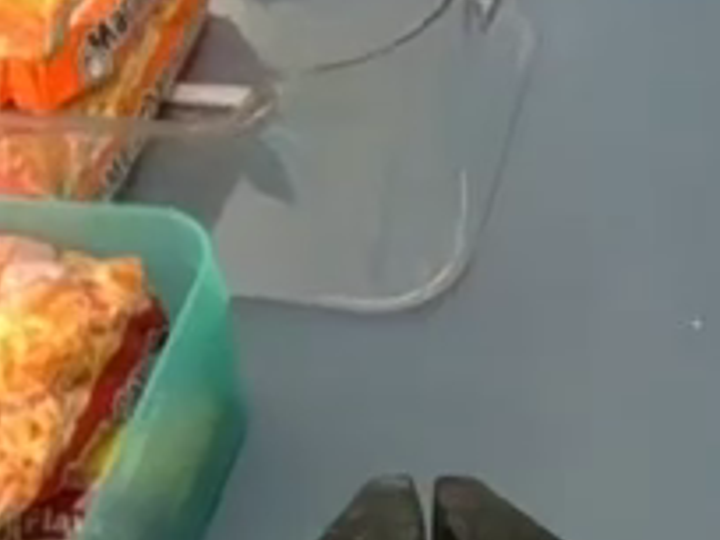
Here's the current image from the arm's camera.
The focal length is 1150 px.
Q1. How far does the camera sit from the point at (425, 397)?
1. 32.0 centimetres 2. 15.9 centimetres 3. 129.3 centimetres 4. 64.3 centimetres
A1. 1. 32.0 centimetres

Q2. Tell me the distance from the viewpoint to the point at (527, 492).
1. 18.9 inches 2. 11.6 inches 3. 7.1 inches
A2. 2. 11.6 inches

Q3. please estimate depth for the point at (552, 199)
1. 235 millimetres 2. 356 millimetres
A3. 2. 356 millimetres

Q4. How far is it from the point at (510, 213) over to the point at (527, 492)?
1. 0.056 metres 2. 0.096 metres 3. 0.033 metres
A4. 2. 0.096 metres

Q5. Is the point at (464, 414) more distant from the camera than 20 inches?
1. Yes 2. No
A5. 2. No

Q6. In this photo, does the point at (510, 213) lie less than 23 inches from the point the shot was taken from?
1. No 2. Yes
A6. 2. Yes

